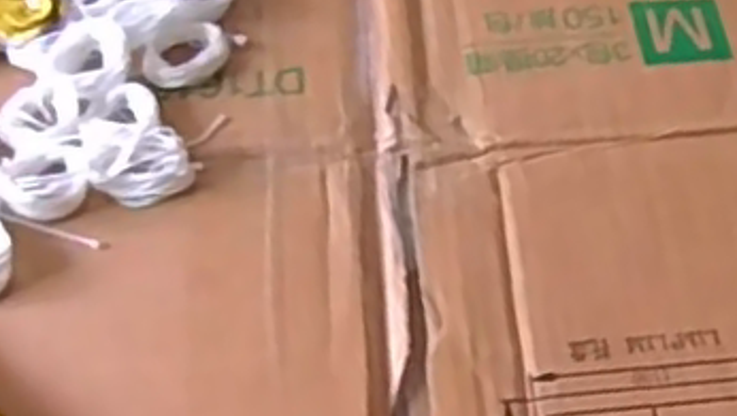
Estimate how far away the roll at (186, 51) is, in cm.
43.0
